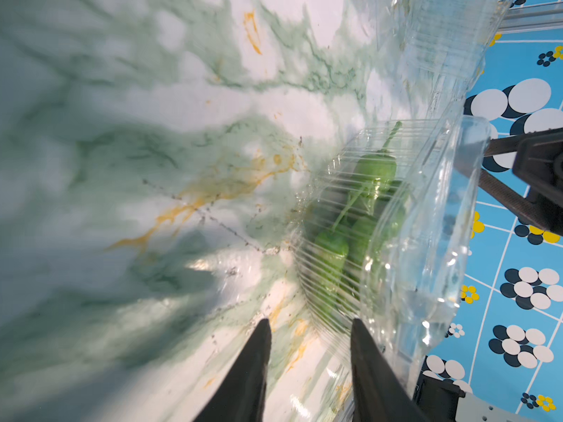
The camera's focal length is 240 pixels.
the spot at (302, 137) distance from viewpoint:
12 cm
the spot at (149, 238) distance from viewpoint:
8 cm
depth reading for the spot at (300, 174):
12 cm
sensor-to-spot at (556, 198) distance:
9 cm
